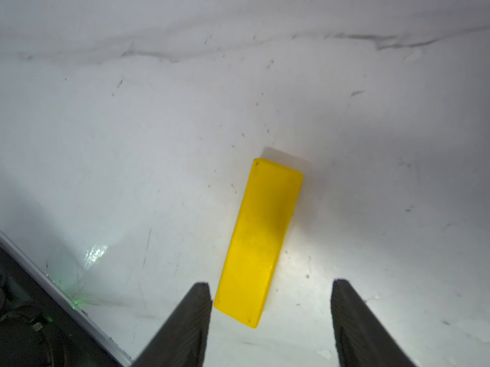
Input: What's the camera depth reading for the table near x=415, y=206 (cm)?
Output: 13.9
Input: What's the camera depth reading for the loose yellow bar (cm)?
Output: 14.7
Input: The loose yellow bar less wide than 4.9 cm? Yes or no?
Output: Yes
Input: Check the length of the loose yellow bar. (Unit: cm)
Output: 9.4
